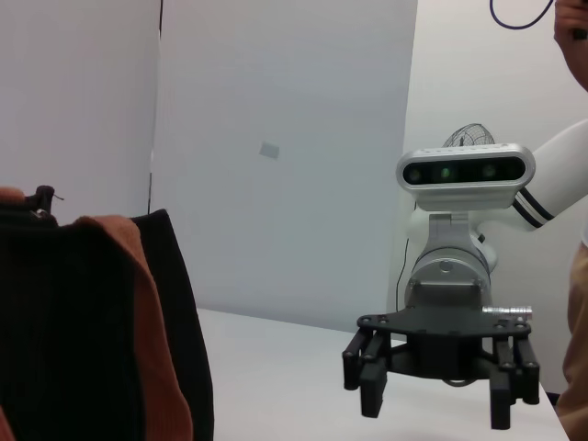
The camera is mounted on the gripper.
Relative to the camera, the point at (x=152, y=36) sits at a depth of 91 centimetres.
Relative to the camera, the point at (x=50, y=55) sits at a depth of 70 centimetres.
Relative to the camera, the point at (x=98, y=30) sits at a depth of 78 centimetres.
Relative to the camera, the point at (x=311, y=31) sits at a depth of 83 centimetres.
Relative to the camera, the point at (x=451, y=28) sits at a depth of 181 centimetres.
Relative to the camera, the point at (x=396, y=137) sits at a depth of 80 centimetres.
